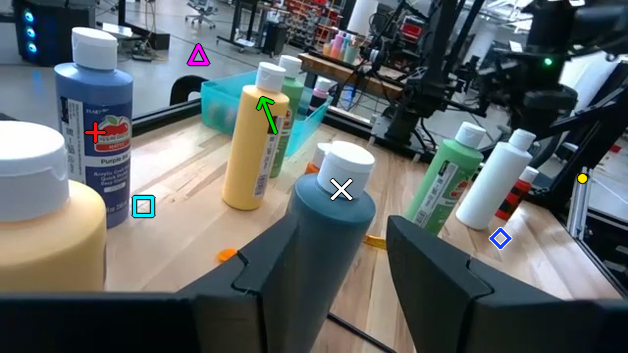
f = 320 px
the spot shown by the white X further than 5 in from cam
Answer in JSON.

{"answer": true}

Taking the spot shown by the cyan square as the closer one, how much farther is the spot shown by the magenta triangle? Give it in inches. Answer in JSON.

{"answer_in": 135.7}

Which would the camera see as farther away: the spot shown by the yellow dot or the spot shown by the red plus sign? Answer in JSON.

{"answer": "spot shown by the yellow dot"}

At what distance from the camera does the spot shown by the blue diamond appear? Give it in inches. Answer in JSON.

{"answer_in": 21.6}

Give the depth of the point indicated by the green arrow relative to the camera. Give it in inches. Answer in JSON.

{"answer_in": 12.9}

